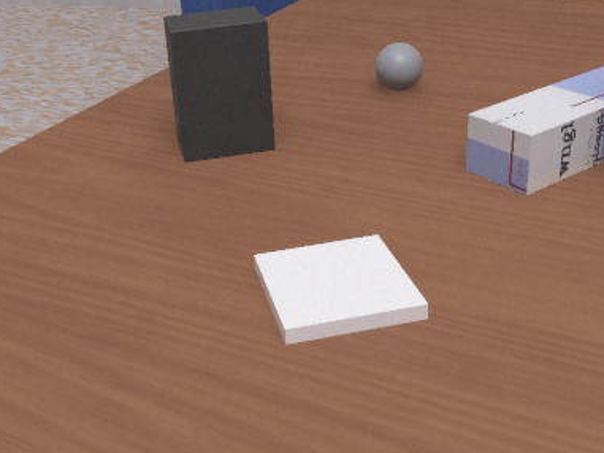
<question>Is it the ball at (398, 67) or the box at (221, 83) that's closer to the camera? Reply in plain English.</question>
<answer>Looks like the box.</answer>
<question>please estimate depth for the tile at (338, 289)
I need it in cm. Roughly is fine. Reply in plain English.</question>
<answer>About 40 centimeters.</answer>
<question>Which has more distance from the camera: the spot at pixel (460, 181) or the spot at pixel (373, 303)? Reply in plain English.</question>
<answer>The more distant is the spot at pixel (460, 181).</answer>
